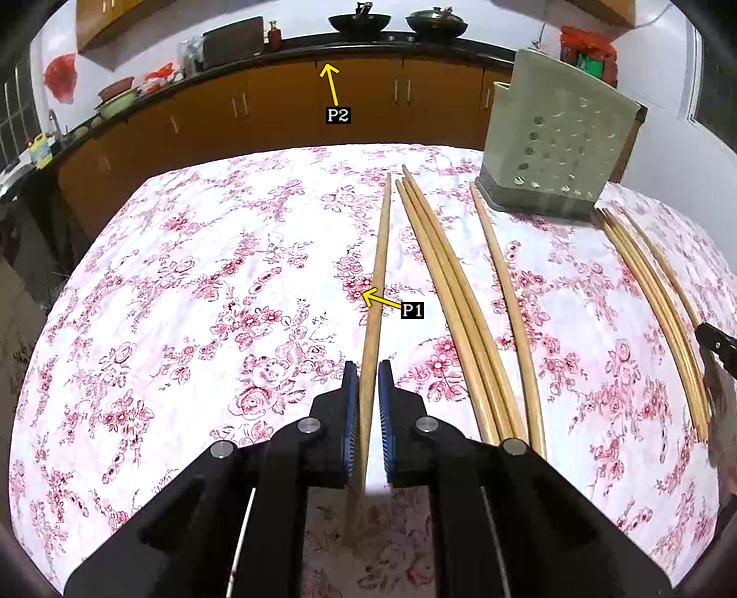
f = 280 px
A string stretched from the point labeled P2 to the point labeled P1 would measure 126.2 cm.
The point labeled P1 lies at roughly 16.0 cm from the camera.
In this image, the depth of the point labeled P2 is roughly 90.9 cm.
